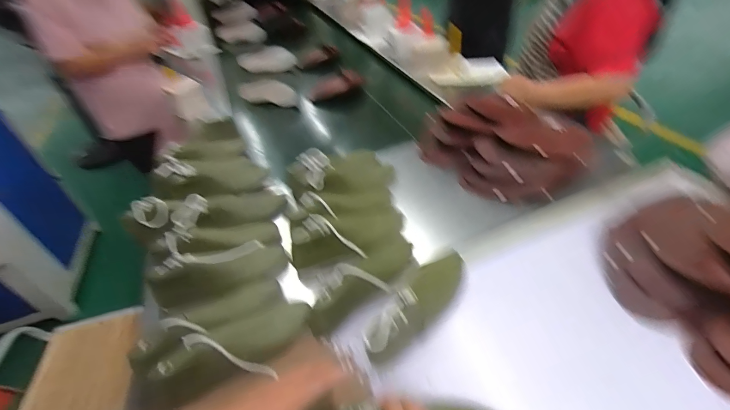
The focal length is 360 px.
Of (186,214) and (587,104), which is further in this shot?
(587,104)

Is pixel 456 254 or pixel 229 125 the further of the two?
pixel 229 125

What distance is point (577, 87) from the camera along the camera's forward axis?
1019 millimetres

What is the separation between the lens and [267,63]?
5.211 feet

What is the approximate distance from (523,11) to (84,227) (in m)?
2.427

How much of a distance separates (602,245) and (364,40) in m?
1.314

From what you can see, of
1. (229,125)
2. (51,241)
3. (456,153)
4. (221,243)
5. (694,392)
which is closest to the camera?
(694,392)

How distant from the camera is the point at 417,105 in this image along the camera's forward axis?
5.117ft

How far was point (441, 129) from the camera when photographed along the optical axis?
963mm

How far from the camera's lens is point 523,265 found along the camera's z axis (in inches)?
26.14

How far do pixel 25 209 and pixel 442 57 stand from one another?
195.0 centimetres

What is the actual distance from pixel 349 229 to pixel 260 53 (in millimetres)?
1148

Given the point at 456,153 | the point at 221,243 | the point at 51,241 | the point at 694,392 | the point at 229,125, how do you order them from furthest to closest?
1. the point at 51,241
2. the point at 229,125
3. the point at 456,153
4. the point at 221,243
5. the point at 694,392

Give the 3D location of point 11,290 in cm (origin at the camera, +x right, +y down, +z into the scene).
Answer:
(-129.1, 31.3, 129.9)

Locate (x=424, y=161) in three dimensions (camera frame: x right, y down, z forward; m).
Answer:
(0.163, -0.119, 0.979)

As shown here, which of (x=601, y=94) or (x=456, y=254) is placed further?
(x=601, y=94)

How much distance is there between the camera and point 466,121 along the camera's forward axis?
916mm

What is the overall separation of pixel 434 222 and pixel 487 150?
8.70 inches

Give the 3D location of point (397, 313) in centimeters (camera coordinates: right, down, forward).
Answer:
(5.0, 16.6, 54.1)

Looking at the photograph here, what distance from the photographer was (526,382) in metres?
0.579

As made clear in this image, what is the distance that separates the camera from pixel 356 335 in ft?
1.993

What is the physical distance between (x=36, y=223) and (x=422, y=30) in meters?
1.967

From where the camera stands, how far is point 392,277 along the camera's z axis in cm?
70.6
